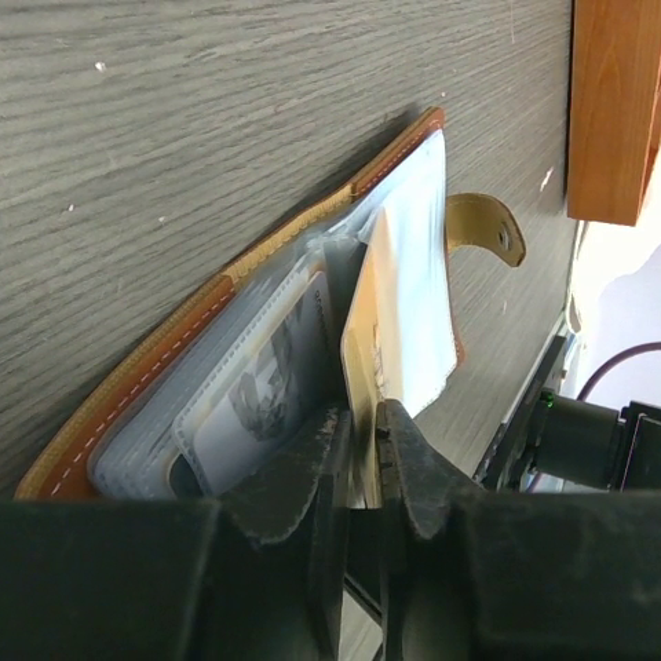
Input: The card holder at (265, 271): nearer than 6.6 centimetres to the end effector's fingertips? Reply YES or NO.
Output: YES
